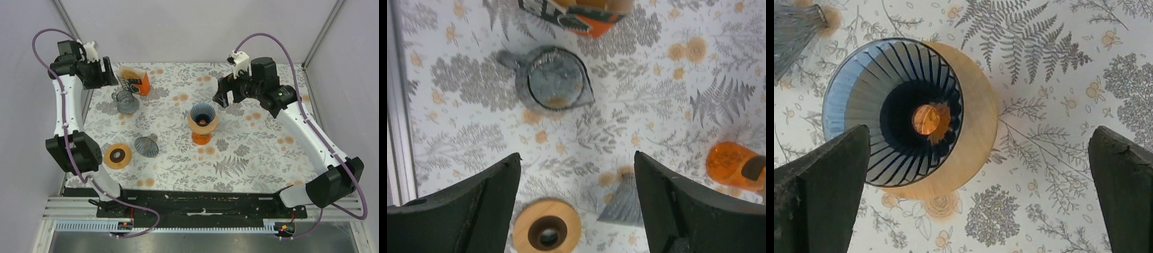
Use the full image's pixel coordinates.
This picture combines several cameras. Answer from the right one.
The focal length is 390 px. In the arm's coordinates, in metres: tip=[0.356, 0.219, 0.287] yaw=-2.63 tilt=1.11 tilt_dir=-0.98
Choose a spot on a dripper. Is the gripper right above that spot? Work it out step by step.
Dripper: pixel (776, 33)
Where the gripper would land: (1018, 160)
Gap right in the picture ≈ -0.254 m
Gap up in the picture ≈ 0.137 m
Picture right, in the arm's axes = (cos(yaw), sin(yaw)) = (cos(-2.63), sin(-2.63)) = (-0.872, -0.490)
Picture up, in the arm's axes = (-sin(yaw), cos(yaw)) = (0.490, -0.872)
Move = gap right × picture right + gap up × picture up = -0.254 × (-0.872, -0.490) + 0.137 × (0.490, -0.872) = (0.289, 0.005) m
Target = tip + move = (0.356, 0.219) + (0.289, 0.005) = (0.645, 0.224) m
Distance to move = √(0.289² + 0.005²) = 0.289 m
Lined up (within 0.02 m)? 0.289 ≥ 0.02, so no
